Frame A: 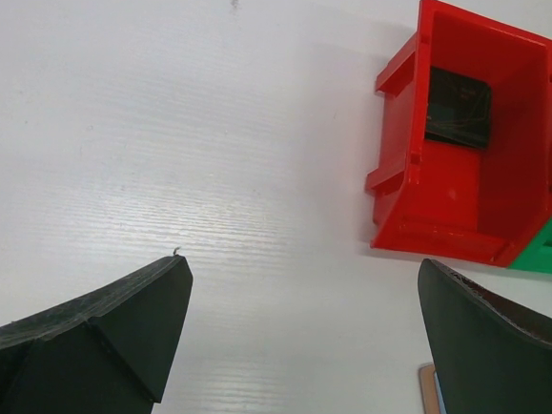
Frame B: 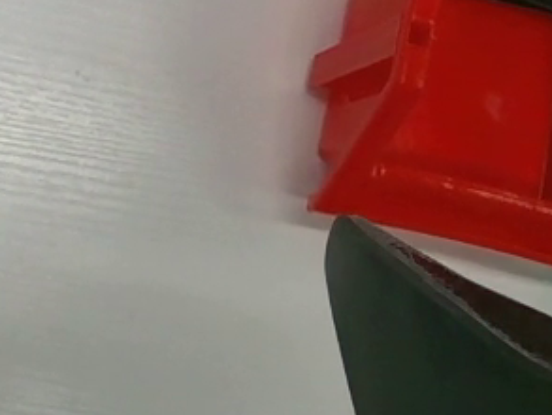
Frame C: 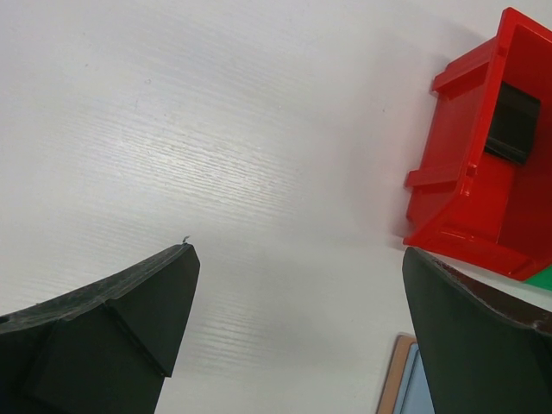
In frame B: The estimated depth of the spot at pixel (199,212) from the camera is 12 in.
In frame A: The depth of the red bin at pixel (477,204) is 14 in.
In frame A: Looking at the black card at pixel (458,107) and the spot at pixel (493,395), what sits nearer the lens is the spot at pixel (493,395).
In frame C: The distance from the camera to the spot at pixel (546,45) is 10 in.
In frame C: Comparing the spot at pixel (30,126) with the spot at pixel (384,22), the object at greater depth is the spot at pixel (384,22).
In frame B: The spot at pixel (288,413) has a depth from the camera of 13 in.
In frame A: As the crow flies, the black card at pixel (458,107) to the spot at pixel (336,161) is 5 in.
